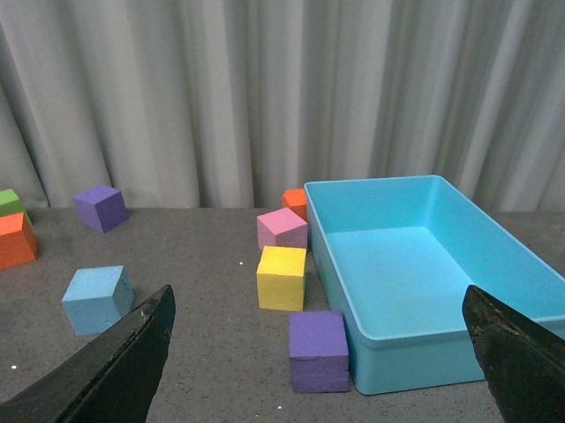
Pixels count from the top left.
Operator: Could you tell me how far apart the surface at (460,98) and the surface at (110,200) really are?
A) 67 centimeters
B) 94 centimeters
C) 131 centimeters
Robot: A
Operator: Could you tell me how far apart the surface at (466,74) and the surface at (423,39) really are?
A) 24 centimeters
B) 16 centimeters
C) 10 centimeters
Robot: C
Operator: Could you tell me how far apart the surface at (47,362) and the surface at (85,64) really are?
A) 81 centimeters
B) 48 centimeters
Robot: B
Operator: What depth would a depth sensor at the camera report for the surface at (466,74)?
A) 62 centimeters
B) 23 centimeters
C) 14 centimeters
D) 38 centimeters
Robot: A
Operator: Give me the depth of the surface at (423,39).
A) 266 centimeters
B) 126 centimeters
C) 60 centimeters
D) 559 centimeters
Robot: C
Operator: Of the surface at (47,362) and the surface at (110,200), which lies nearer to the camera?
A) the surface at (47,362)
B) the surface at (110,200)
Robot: A
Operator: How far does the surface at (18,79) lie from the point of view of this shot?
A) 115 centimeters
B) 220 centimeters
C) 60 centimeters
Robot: C
